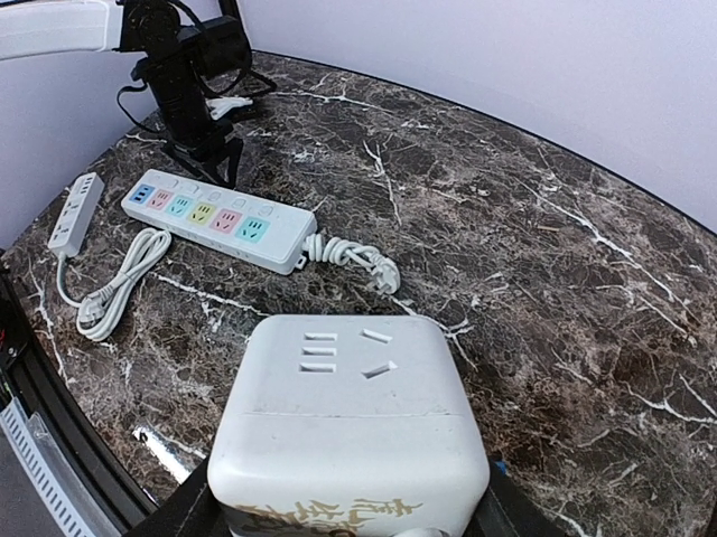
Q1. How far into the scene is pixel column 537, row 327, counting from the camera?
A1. 379 millimetres

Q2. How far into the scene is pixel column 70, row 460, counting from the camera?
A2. 328 millimetres

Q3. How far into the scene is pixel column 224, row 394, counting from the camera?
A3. 370 millimetres

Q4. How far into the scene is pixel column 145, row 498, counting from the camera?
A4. 61 millimetres

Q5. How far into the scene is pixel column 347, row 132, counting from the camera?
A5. 571 millimetres

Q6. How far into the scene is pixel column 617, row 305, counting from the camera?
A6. 379 millimetres

